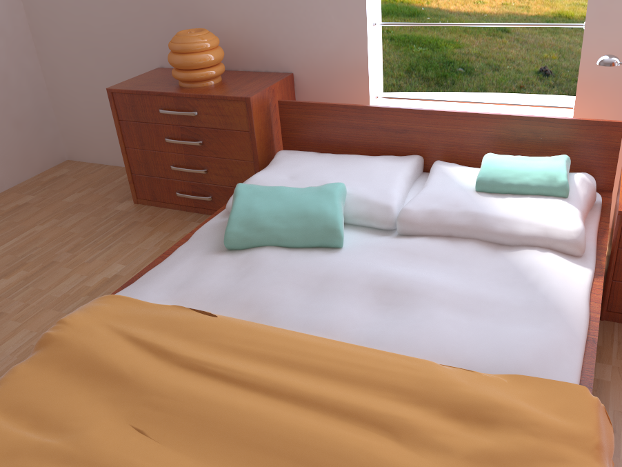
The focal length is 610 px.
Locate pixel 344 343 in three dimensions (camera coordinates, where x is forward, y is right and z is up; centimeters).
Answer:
(158, 9, -28)

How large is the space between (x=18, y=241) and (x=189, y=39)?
1.28m

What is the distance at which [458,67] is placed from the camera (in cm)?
463

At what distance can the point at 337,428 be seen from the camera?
4.35 feet

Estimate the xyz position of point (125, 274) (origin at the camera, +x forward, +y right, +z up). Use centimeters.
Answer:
(263, -80, -17)

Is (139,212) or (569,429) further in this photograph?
(139,212)

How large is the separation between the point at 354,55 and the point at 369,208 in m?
0.93

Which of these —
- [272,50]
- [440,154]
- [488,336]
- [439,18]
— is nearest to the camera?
[488,336]

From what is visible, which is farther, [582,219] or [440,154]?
[440,154]

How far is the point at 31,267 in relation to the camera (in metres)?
2.75

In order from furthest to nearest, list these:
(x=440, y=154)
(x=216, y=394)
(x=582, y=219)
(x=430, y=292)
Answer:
(x=440, y=154) → (x=582, y=219) → (x=430, y=292) → (x=216, y=394)

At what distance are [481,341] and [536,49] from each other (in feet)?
11.3

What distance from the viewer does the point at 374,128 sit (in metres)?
2.63

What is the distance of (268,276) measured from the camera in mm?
1925

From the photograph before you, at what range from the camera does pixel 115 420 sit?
4.67ft

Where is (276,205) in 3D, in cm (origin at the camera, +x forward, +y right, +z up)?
(212, -12, 10)

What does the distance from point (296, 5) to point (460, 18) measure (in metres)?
2.10

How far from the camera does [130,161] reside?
315cm

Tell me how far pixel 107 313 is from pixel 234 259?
0.44 meters

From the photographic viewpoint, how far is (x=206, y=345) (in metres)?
1.61

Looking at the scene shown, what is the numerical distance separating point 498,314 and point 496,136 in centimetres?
97

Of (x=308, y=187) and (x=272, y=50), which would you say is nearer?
(x=308, y=187)

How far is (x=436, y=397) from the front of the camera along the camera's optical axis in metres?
1.36
